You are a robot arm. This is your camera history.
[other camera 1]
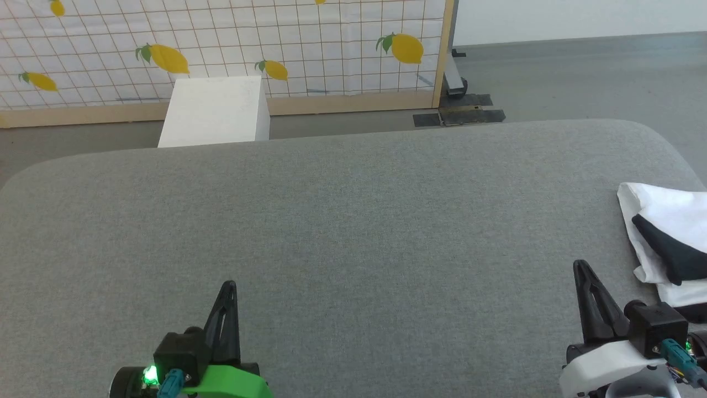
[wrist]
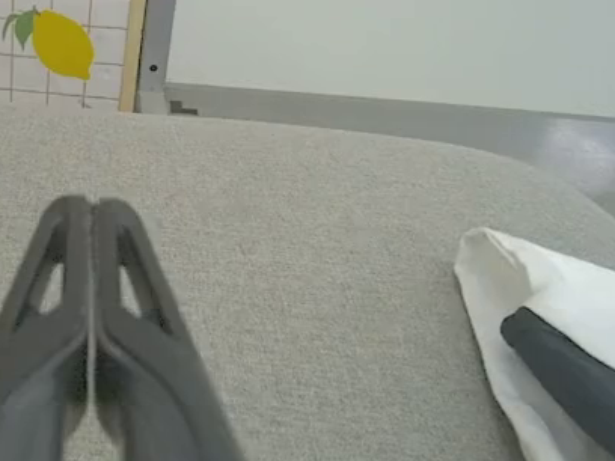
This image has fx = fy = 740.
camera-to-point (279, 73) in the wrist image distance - 117.2 centimeters
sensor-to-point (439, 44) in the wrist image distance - 120.1 centimeters
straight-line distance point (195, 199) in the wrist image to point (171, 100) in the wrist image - 83.2 centimeters
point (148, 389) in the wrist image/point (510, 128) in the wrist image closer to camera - Point (148, 389) in the wrist image
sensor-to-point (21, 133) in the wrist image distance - 40.1 centimeters
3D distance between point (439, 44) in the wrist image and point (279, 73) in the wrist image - 23.5 centimeters
